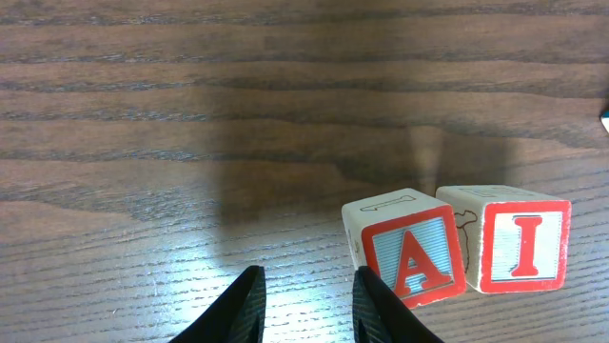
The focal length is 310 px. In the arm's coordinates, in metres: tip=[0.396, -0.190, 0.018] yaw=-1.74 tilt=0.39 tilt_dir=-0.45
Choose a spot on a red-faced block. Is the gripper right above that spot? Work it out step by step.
Red-faced block: pixel (401, 228)
Where the gripper would land: (296, 252)
Gap right in the image: about 0.028 m
Gap up in the image: about 0.018 m
Image right, in the arm's axes = (cos(yaw), sin(yaw)) = (cos(-1.74), sin(-1.74)) = (-0.168, -0.986)
Image up, in the arm's axes = (-sin(yaw), cos(yaw)) = (0.986, -0.168)
Move = gap right * image right + gap up * image up = 0.028 * (-0.168, -0.986) + 0.018 * (0.986, -0.168) = (0.013, -0.031) m
Goal = tip + move = (0.396, -0.190) + (0.013, -0.031) = (0.409, -0.221) m
Distance to move = sqrt(0.013^2 + (-0.031)^2) = 0.034 m
Lined up (within 0.02 m)? 0.034 >= 0.02, so no
